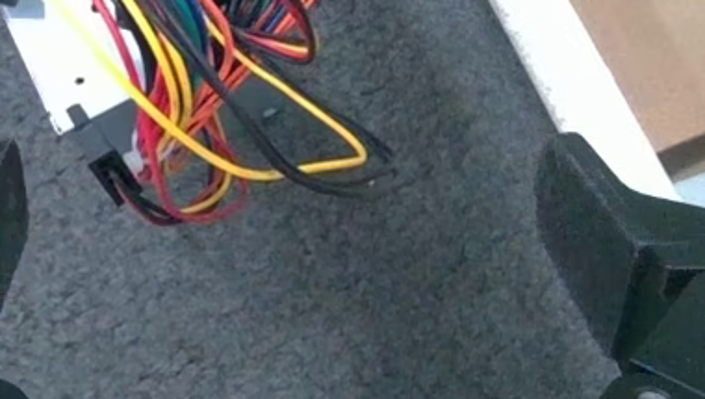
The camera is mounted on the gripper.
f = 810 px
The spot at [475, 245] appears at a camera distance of 41.6 cm.
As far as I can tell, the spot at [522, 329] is 41.1 cm from the camera.
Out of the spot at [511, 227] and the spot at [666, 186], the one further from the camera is the spot at [511, 227].
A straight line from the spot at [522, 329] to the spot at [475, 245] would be 4.4 cm long.
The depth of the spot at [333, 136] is 42.3 cm.
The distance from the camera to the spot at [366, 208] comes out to 41.8 cm.
